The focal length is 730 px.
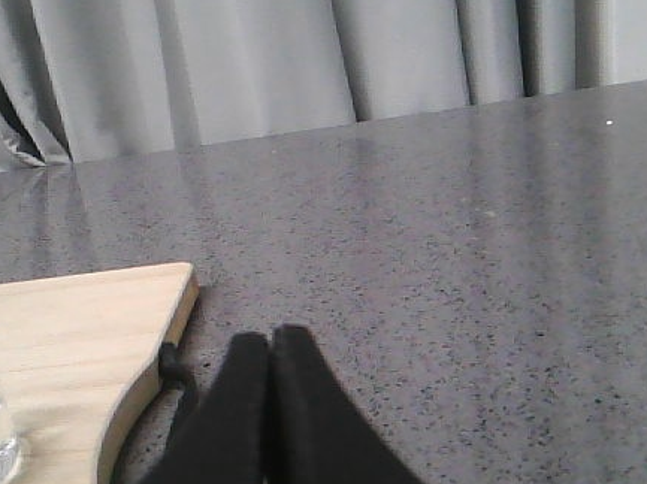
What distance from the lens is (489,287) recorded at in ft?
1.219

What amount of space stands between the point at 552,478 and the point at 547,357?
0.232 feet

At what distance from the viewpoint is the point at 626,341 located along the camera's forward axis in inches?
12.38

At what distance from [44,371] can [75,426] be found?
5.1 centimetres

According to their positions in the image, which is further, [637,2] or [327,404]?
[637,2]

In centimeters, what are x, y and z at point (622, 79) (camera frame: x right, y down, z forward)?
(28.3, -15.5, 70.8)

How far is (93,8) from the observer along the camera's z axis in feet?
2.245

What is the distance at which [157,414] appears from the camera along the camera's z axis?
1.014 ft

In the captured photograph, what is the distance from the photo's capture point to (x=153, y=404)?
1.037ft

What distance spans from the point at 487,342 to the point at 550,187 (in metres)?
0.193

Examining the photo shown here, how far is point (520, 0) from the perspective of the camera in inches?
27.32

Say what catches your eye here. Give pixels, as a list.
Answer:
- black cord [178, 368]

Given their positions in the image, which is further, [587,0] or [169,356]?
[587,0]

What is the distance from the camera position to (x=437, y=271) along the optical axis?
0.397 m

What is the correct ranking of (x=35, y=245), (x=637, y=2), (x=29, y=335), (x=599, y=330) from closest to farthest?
(x=599, y=330), (x=29, y=335), (x=35, y=245), (x=637, y=2)

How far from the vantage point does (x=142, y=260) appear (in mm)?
469

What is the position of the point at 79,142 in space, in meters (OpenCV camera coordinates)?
(-0.247, -0.100, 0.724)

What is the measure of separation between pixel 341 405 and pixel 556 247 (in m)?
0.338
